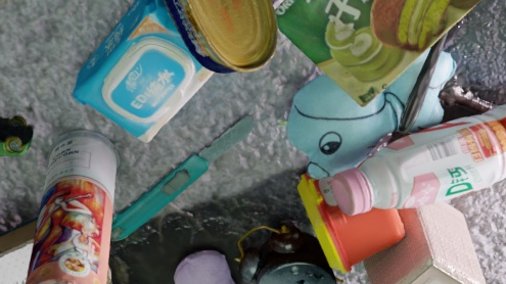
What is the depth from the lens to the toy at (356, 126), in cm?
87.3
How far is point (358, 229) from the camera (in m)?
0.869
